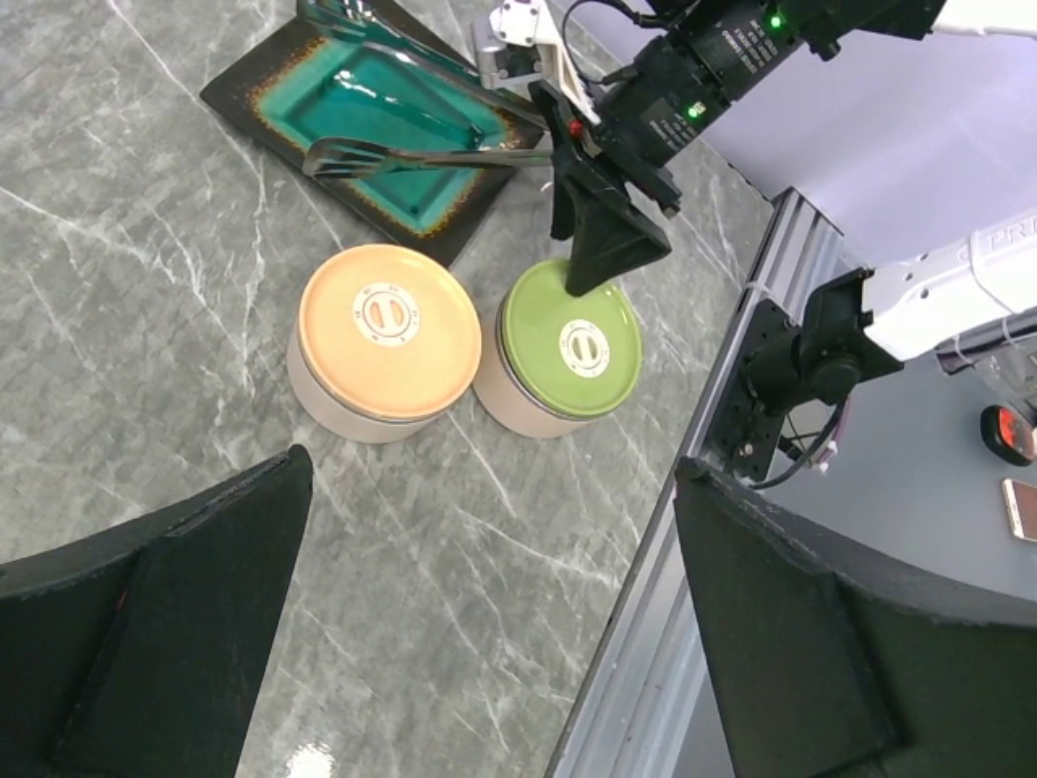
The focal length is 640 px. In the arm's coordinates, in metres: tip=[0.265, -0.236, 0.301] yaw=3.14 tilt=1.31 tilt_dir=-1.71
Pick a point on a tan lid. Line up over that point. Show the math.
Tan lid: pixel (391, 339)
Going straight down, the gripper lands at: (305, 582)
Offset right in the picture ~ 0.023 m
Offset up in the picture ~ 0.139 m
Picture right, in the arm's axes = (cos(yaw), sin(yaw)) = (cos(3.14), sin(3.14)) = (-1.000, 0.002)
Picture up, in the arm's axes = (-sin(yaw), cos(yaw)) = (-0.002, -1.000)
Move = offset right * picture right + offset up * picture up = 0.023 * (-1.000, 0.002) + 0.139 * (-0.002, -1.000) = (-0.023, -0.139) m
Goal = tip + move = (0.265, -0.236) + (-0.023, -0.139) = (0.242, -0.375) m
Length of the move = sqrt((-0.023)**2 + (-0.139)**2) = 0.141 m
Lined up already (within 0.02 m)? 0.141 >= 0.02, so no
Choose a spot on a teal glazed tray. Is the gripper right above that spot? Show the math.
Teal glazed tray: pixel (303, 88)
Going straight down, the gripper lands at: (305, 582)
Offset right in the picture ~ -0.055 m
Offset up in the picture ~ 0.359 m
Picture right, in the arm's axes = (cos(yaw), sin(yaw)) = (cos(3.14), sin(3.14)) = (-1.000, 0.002)
Picture up, in the arm's axes = (-sin(yaw), cos(yaw)) = (-0.002, -1.000)
Move = offset right * picture right + offset up * picture up = -0.055 * (-1.000, 0.002) + 0.359 * (-0.002, -1.000) = (0.054, -0.359) m
Goal = tip + move = (0.265, -0.236) + (0.054, -0.359) = (0.319, -0.595) m
Length of the move = sqrt(0.054**2 + (-0.359)**2) = 0.363 m
Lined up (within 0.02 m)? 0.363 >= 0.02, so no
